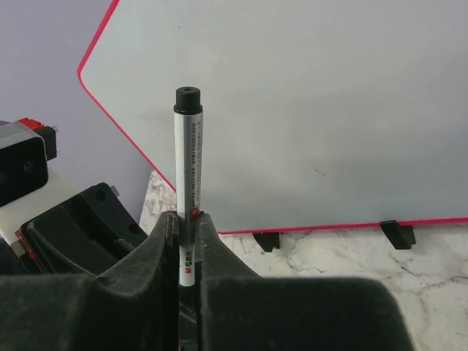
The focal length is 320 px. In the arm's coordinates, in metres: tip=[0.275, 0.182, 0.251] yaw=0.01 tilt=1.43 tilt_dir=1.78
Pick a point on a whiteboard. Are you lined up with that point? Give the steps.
Whiteboard: pixel (355, 88)
Spot straight below the gripper: (427, 266)
Gap right in the image ≈ 0.043 m, after correcting for the viewing angle (in raw pixels, the point is left of the landing spot)
Gap up in the image ≈ 0.098 m
Image right, in the arm's axes = (cos(yaw), sin(yaw)) = (cos(0.01), sin(0.01)) = (1.000, 0.010)
Image up, in the arm's axes = (-sin(yaw), cos(yaw)) = (-0.010, 1.000)
Move = gap right * image right + gap up * image up = 0.043 * (1.000, 0.010) + 0.098 * (-0.010, 1.000) = (0.042, 0.098) m
Target = tip + move = (0.275, 0.182) + (0.042, 0.098) = (0.317, 0.280) m
Distance to move = sqrt(0.042^2 + 0.098^2) = 0.107 m
Lined up (within 0.02 m)? 0.107 >= 0.02, so no
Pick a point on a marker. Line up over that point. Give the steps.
Marker: pixel (187, 107)
Spot straight below the gripper: (427, 266)
Gap right in the image ≈ 0.047 m, after correcting for the viewing angle (in raw pixels, the point is left of the landing spot)
Gap up in the image ≈ 0.020 m
Image right, in the arm's axes = (cos(yaw), sin(yaw)) = (cos(0.01), sin(0.01)) = (1.000, 0.010)
Image up, in the arm's axes = (-sin(yaw), cos(yaw)) = (-0.010, 1.000)
Move = gap right * image right + gap up * image up = 0.047 * (1.000, 0.010) + 0.020 * (-0.010, 1.000) = (0.047, 0.020) m
Target = tip + move = (0.275, 0.182) + (0.047, 0.020) = (0.322, 0.202) m
Distance to move = sqrt(0.047^2 + 0.020^2) = 0.051 m
Already lined up (within 0.02 m)? 0.051 >= 0.02, so no
